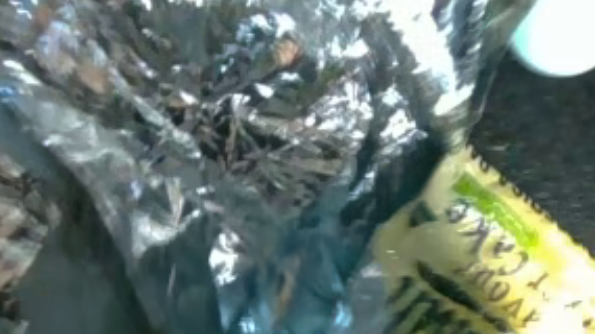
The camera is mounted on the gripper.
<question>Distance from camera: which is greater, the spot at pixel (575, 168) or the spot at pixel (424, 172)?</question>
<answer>the spot at pixel (575, 168)</answer>
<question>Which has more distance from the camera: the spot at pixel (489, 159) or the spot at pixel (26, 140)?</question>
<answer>the spot at pixel (489, 159)</answer>
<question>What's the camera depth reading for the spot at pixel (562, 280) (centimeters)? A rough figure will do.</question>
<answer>approx. 9cm</answer>
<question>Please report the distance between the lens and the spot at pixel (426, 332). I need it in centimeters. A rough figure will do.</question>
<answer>approx. 8cm</answer>
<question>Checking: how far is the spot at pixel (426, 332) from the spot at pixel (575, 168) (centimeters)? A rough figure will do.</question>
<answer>approx. 5cm</answer>
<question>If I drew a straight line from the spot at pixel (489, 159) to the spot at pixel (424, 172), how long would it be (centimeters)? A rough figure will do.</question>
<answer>approx. 3cm</answer>
